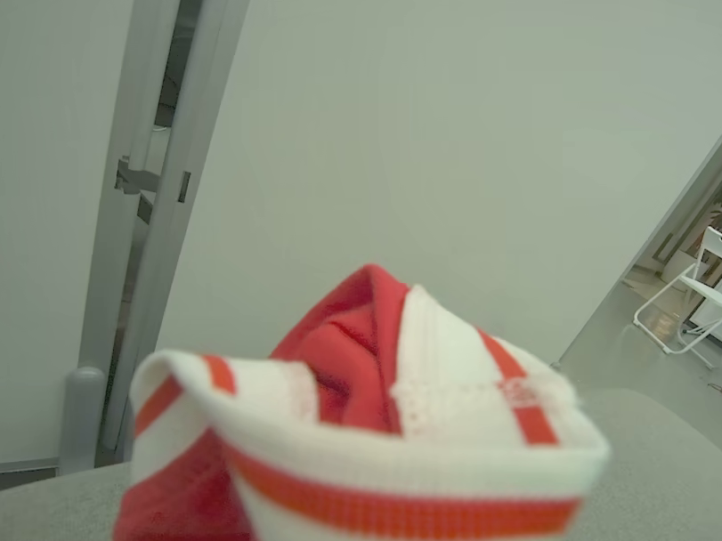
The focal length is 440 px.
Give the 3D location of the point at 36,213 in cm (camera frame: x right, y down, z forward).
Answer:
(-30.4, -5.3, 42.4)

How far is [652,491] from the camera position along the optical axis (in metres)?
0.51

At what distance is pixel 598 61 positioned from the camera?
61.5 cm

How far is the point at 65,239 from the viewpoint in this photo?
448 mm

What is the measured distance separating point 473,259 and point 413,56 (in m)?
0.35

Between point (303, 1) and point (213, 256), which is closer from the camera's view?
point (303, 1)

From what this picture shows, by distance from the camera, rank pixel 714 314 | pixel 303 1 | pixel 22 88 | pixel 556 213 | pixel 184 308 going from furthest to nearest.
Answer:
pixel 714 314, pixel 556 213, pixel 184 308, pixel 303 1, pixel 22 88

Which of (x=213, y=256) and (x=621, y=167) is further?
(x=621, y=167)

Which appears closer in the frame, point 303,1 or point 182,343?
point 303,1

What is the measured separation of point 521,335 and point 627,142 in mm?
432

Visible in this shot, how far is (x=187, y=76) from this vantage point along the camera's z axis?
0.43 metres

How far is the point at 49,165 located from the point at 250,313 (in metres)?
0.27

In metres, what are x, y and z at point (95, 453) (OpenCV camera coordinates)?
(-0.347, 0.240, 0.574)

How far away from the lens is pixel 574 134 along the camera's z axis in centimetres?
67.4

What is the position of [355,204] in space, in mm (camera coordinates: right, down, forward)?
(-6, -86, 570)

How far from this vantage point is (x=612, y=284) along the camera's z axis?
0.99 m

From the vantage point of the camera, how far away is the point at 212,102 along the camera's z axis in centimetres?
44.2

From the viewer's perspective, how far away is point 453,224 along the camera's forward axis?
664mm

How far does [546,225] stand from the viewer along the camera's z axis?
2.515 ft

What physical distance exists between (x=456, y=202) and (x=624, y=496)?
1.433ft

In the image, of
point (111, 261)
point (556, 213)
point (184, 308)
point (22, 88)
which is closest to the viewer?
point (22, 88)

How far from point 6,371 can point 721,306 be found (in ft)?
11.12

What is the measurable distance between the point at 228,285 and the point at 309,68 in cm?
27.1
